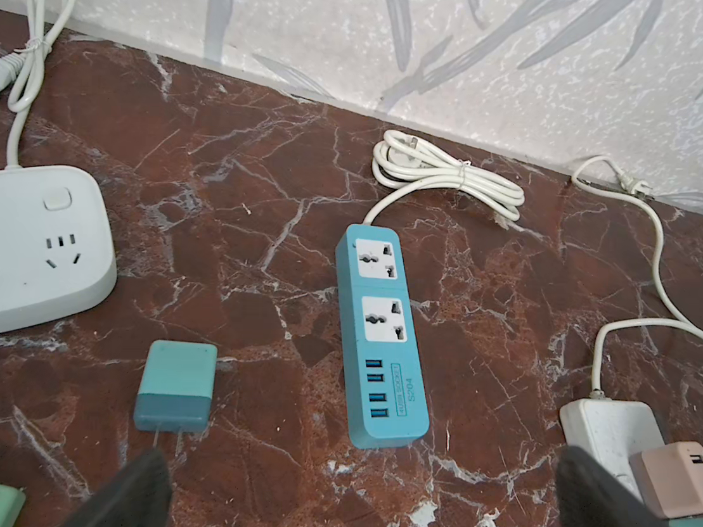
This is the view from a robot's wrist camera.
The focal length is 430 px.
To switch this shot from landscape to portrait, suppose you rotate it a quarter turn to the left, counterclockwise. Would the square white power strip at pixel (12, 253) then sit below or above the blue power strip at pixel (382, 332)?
below
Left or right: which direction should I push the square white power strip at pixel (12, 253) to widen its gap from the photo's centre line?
left
